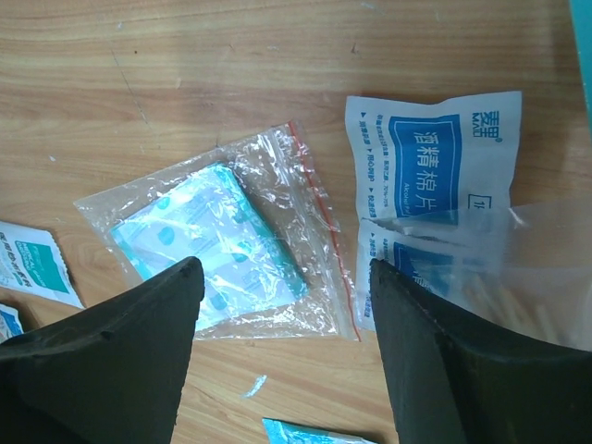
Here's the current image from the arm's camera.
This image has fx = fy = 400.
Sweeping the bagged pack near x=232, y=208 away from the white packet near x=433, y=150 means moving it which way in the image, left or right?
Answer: left
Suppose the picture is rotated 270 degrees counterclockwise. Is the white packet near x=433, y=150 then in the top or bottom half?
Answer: bottom
